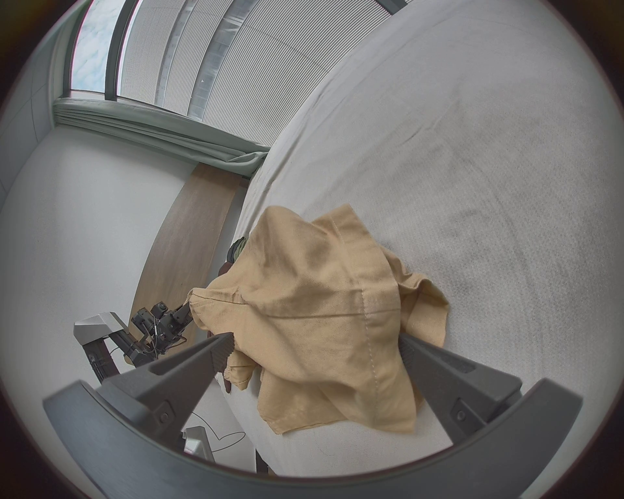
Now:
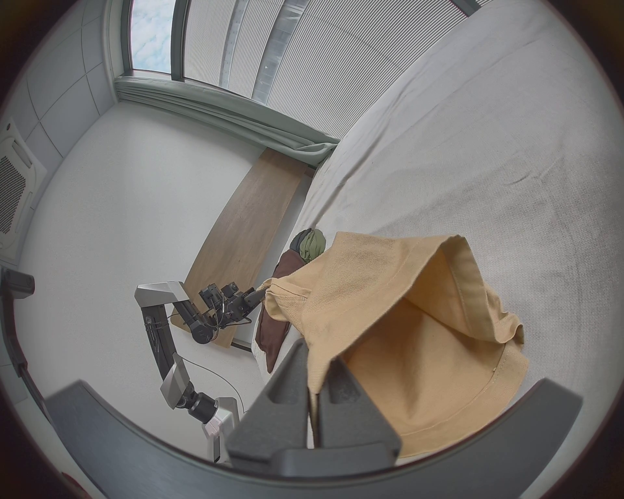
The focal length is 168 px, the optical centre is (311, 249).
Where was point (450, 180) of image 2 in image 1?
[349, 158]
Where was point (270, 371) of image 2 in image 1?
[228, 392]
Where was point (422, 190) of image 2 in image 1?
[327, 175]
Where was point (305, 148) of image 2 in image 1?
[236, 159]
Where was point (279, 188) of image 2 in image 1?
[215, 203]
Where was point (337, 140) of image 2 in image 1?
[268, 148]
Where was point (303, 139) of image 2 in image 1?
[234, 150]
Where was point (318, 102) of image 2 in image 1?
[246, 112]
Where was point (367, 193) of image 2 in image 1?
[285, 191]
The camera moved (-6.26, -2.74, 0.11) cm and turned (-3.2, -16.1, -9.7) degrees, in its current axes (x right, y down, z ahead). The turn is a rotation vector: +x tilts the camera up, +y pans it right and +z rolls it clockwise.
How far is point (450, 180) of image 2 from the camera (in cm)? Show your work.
Same point in image 1: (349, 158)
Lens distortion: too large to triangulate
Estimated depth ≈ 18.5 cm
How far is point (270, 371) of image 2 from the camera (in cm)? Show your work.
Same point in image 1: (228, 392)
Lens distortion: too large to triangulate
Estimated depth ≈ 45.4 cm
